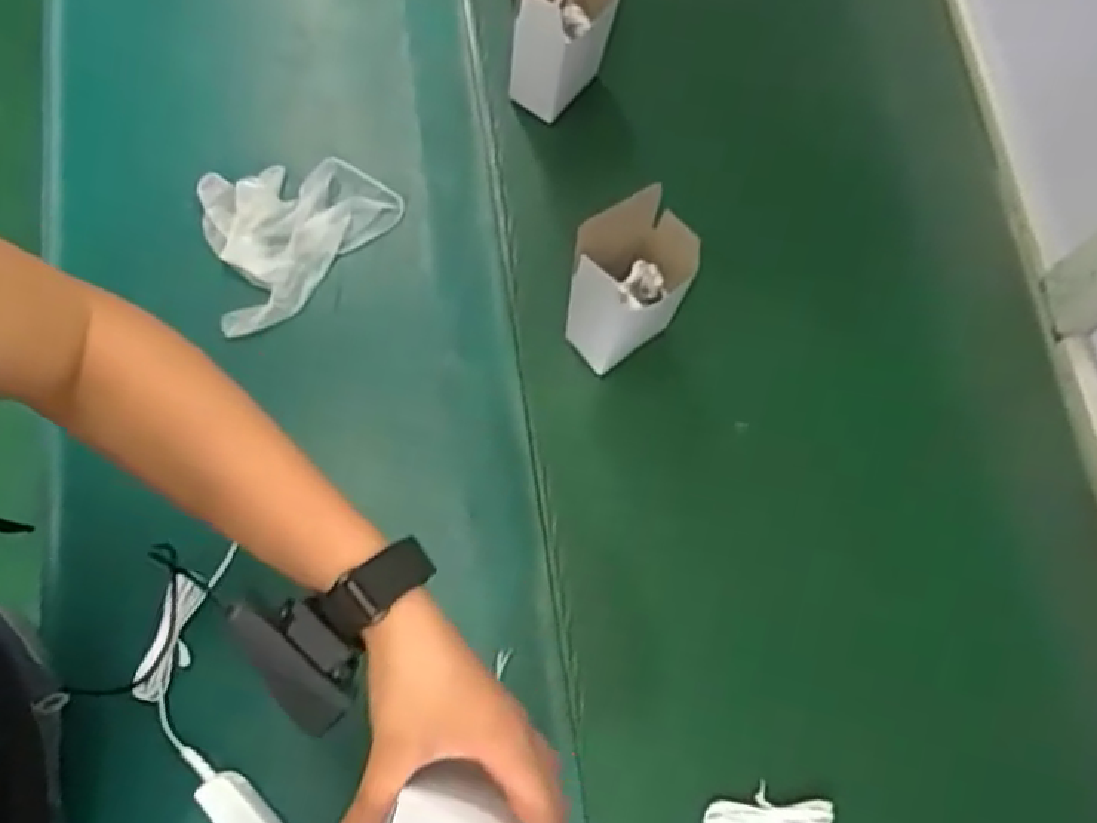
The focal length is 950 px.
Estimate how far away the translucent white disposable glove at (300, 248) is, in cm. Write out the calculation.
Edges: (207, 244), (405, 207)
True span ≈ 15.3 cm
Apparent span = √((405 - 207)² + (244 - 207)²) = 201 px
Depth = focal length · true span / apparent span = 950 · 15.3 / 201 = 72.3 cm
